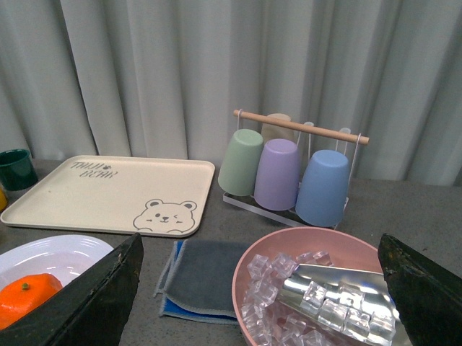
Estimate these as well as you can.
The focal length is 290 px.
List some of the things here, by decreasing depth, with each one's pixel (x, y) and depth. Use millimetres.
1. green cup: [17, 172], 626 mm
2. beige bear tray: [149, 197], 614 mm
3. cup rack: [289, 217], 549 mm
4. green cup: [237, 173], 509 mm
5. purple cup: [278, 174], 461 mm
6. white plate: [66, 257], 442 mm
7. blue cup: [323, 190], 429 mm
8. pink bowl: [346, 251], 375 mm
9. clear ice cube: [307, 257], 373 mm
10. clear ice cube: [322, 257], 371 mm
11. clear ice cube: [283, 264], 351 mm
12. clear ice cube: [260, 266], 350 mm
13. orange persimmon: [19, 298], 332 mm
14. metal ice scoop: [295, 289], 321 mm
15. clear ice cube: [312, 301], 307 mm
16. clear ice cube: [350, 295], 304 mm
17. clear ice cube: [332, 314], 292 mm
18. clear ice cube: [356, 326], 280 mm

